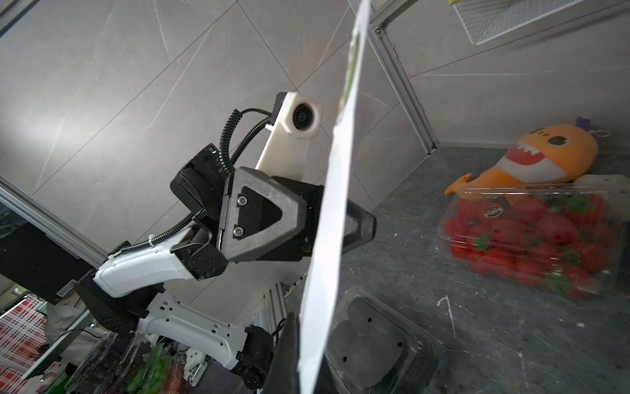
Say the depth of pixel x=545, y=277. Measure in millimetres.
roughly 305 mm
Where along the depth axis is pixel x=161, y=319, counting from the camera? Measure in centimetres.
roughly 39.6 cm
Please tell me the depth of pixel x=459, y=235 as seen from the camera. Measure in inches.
roughly 15.5 in
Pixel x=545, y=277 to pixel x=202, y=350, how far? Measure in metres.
roughly 0.565 m
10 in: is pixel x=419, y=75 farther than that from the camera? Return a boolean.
true
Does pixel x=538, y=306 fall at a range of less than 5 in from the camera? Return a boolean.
false
